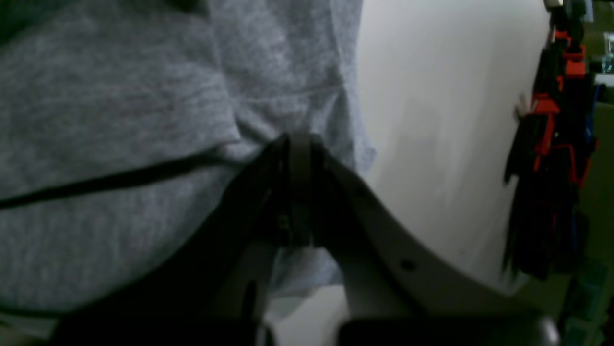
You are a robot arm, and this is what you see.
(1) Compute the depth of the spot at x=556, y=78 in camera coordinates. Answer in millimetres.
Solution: Roughly 367 millimetres.
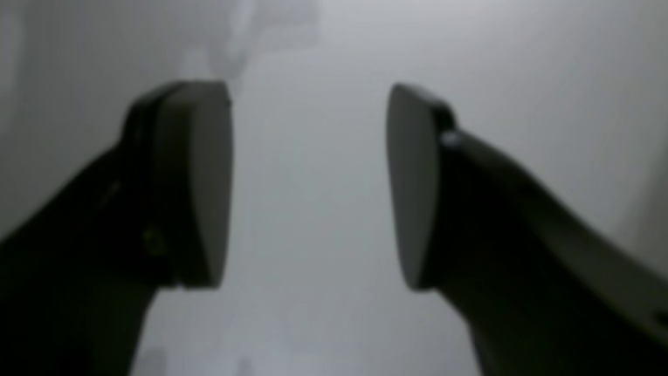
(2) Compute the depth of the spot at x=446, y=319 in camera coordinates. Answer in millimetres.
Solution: Roughly 267 millimetres.
